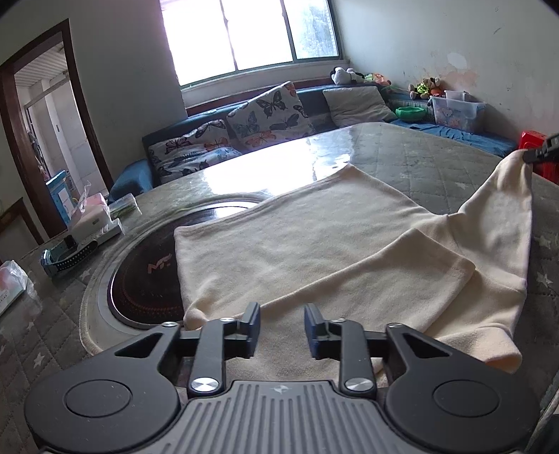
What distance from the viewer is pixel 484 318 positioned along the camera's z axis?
0.463ft

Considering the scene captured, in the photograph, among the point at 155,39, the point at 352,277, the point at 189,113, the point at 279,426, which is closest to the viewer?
the point at 279,426

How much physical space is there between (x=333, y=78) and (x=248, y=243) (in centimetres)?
254.4

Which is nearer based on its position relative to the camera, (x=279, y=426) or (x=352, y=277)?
(x=279, y=426)

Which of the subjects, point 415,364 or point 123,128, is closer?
point 415,364

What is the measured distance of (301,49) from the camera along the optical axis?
2.642 m

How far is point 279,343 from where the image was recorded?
0.556ft

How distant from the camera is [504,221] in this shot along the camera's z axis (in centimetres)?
22.0

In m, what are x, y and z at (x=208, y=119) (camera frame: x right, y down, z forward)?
(-0.540, -0.834, 1.863)

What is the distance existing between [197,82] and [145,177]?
60.96 inches

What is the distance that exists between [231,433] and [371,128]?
73.7cm

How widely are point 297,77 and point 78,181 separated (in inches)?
137.65

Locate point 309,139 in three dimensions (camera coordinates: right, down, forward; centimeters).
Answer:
(7.5, -22.1, 64.0)

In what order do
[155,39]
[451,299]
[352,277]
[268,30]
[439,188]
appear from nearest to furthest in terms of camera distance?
[451,299]
[352,277]
[439,188]
[155,39]
[268,30]

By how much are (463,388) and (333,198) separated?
0.995 ft

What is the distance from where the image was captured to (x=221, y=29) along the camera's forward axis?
2.230 m

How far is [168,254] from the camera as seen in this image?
0.320 metres

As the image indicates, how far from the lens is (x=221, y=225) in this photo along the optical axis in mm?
344

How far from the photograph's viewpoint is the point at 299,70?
2.633 m

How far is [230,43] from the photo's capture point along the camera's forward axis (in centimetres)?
234.4

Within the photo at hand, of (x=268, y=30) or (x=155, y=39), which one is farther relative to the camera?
(x=268, y=30)

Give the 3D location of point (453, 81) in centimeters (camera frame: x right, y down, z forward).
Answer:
(147.4, -128.3, 163.4)

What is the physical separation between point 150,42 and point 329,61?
207.1cm
